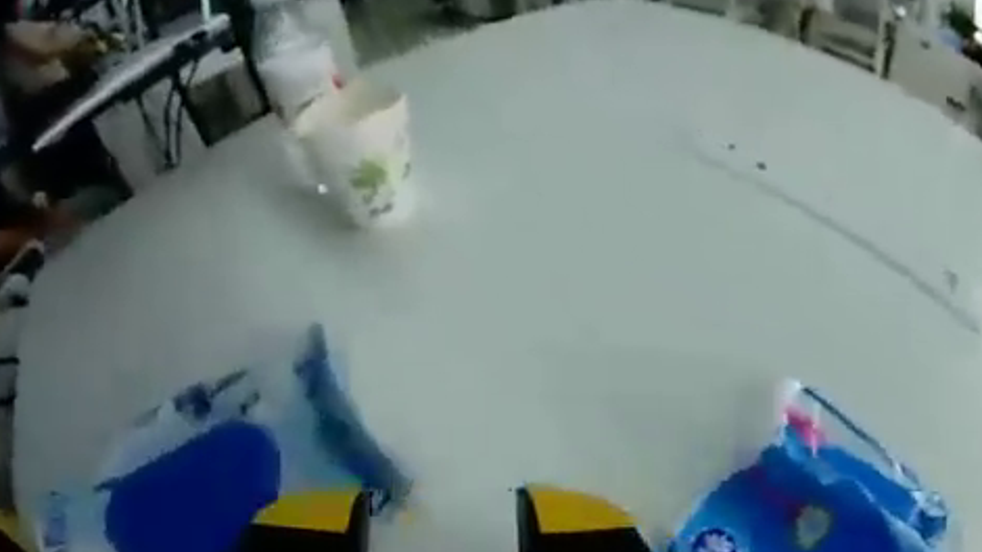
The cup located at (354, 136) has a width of 0.06 m.
